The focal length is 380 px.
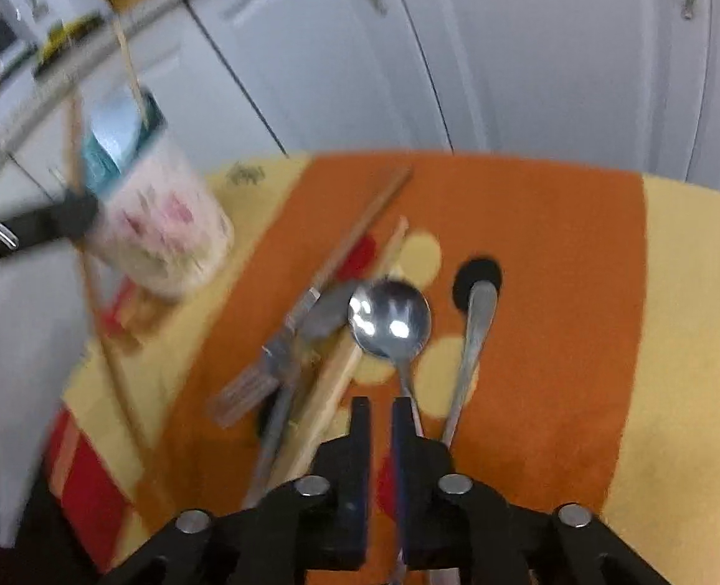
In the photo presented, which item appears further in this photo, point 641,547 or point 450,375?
point 450,375

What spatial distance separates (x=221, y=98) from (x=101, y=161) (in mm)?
582

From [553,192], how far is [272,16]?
0.637 metres

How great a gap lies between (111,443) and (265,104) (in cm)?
79.3

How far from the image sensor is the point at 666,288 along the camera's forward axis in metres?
0.150

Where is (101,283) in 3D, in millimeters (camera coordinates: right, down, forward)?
(-493, -23, 613)

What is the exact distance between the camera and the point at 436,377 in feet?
0.581

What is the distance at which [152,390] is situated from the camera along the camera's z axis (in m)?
0.249

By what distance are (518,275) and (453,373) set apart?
6.3 centimetres

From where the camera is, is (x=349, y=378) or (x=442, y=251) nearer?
(x=349, y=378)

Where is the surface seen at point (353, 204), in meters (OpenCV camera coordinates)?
(-0.005, -0.063, 0.270)

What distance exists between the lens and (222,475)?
18.9 centimetres

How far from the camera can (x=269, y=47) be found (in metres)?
0.639

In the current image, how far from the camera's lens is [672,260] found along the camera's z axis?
15.5 centimetres

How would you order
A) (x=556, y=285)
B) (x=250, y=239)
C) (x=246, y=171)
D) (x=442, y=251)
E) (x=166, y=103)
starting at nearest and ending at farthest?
(x=556, y=285) → (x=442, y=251) → (x=250, y=239) → (x=246, y=171) → (x=166, y=103)

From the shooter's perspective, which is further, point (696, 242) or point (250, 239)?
point (250, 239)

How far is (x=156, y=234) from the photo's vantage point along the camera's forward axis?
9.25 inches

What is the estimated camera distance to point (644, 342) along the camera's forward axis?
5.62 inches

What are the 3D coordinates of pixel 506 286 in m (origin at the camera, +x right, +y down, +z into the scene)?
(0.076, -0.004, 0.189)

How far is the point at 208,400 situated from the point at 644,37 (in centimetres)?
62.3

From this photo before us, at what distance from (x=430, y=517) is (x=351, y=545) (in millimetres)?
17

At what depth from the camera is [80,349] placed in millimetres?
588

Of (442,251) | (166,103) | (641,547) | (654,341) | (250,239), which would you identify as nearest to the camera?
(641,547)
